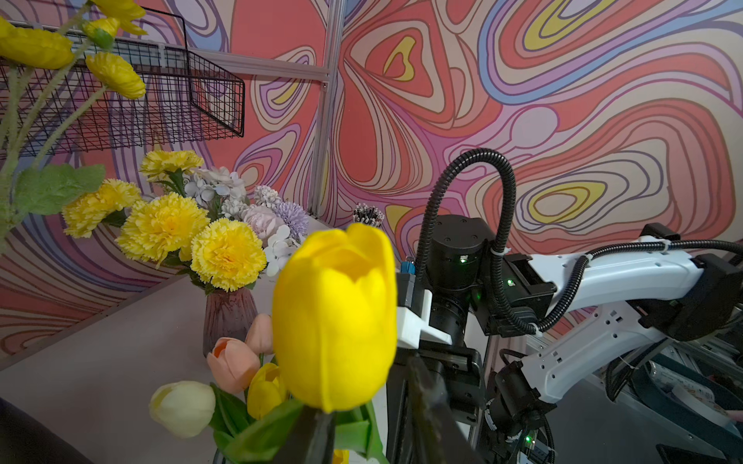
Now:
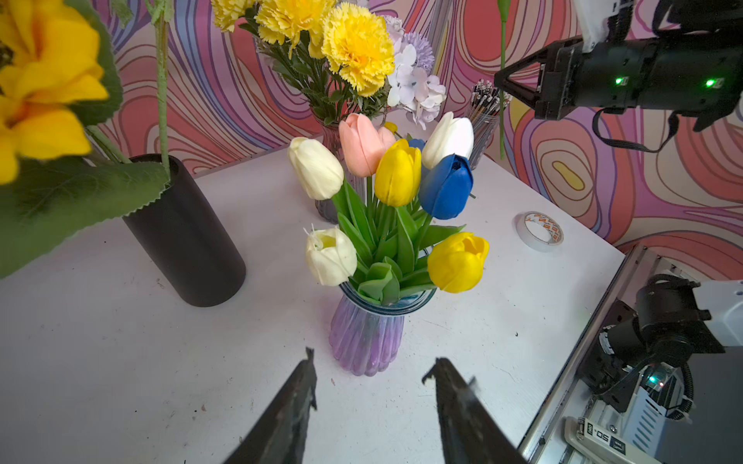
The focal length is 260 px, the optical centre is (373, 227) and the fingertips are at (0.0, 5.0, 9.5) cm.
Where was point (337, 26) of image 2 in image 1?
[206, 243]
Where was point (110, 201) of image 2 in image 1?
out of view
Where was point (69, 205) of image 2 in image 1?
out of view
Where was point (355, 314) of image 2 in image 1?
out of view
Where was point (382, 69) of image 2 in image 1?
[254, 269]
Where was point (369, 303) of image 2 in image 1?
out of view
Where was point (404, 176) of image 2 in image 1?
[271, 402]
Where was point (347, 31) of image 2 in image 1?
[216, 247]
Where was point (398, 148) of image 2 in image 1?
[263, 380]
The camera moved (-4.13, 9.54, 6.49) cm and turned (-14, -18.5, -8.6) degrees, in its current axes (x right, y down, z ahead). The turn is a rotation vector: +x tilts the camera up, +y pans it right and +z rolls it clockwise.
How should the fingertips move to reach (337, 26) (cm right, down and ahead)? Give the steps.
Match in image 1: (206, 243)
Lens distortion: small, but non-square pixels can throw off triangulation
Estimated depth ≈ 22.9 cm
Right of the camera ≈ -3.1 cm
Down from the camera ≈ -16.7 cm
Offset = (right, down, depth) - fingertips = (-3.1, -16.7, 22.9) - (0.0, 5.0, 9.5) = (-3.1, -21.7, 13.4) cm
Between the fingers? no
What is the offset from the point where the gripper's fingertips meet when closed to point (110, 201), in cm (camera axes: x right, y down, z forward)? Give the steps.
Match in image 1: out of view, so can't triangulate
Estimated depth ≈ 12.9 cm
Right of the camera = (x - centre x) · depth / focal length = (110 - 373) · 12.9 / 260 = -13.0 cm
Down from the camera = (y - centre y) · depth / focal length = (201 - 227) · 12.9 / 260 = -1.3 cm
Offset = (right, down, depth) - fingertips = (-13.0, -1.3, 12.9) - (0.0, 5.0, 9.5) = (-13.0, -6.3, 3.4) cm
Between the fingers? no
